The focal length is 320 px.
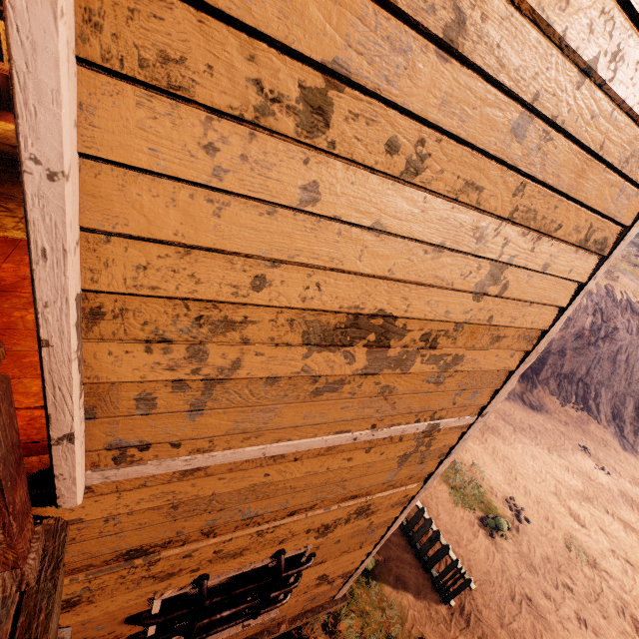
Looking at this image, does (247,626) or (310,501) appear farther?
(247,626)

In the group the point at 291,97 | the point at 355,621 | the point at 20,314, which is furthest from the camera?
the point at 355,621

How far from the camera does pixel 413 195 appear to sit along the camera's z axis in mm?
1377

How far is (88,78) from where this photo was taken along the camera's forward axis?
81 cm

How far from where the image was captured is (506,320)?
2.25 m

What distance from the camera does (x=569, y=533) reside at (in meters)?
8.76

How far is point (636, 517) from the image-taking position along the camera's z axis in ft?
33.4

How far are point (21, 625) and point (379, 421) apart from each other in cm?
200

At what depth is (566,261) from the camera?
6.97 feet

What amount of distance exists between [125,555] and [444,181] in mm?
2874

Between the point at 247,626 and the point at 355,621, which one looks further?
the point at 355,621

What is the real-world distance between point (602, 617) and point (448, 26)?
11272mm

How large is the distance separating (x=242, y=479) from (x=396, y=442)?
50.5 inches

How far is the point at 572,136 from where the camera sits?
1521 mm

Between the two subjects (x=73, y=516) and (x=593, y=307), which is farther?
(x=593, y=307)

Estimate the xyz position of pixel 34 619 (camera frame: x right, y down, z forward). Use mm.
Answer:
(-1097, 1155, 1229)

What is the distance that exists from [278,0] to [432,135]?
27.5 inches

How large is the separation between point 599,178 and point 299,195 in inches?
70.2

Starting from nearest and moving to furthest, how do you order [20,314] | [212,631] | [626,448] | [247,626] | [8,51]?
[8,51], [20,314], [212,631], [247,626], [626,448]

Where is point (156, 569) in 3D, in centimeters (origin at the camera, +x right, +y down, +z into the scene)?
(-117, 179, 229)

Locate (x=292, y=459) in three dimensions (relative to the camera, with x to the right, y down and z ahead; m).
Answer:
(-0.19, 0.95, 2.17)

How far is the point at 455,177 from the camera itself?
4.59 feet

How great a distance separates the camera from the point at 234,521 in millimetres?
2340
